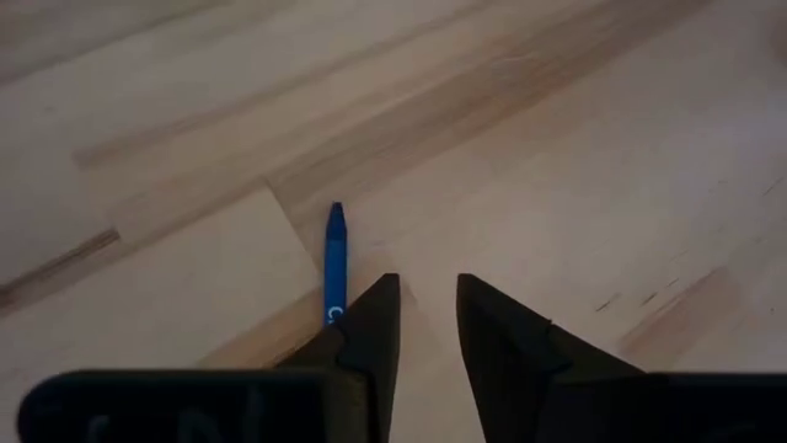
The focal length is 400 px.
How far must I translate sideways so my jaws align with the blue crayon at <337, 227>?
Left by 3.2 cm.

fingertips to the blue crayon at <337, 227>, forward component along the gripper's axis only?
4.1 cm.

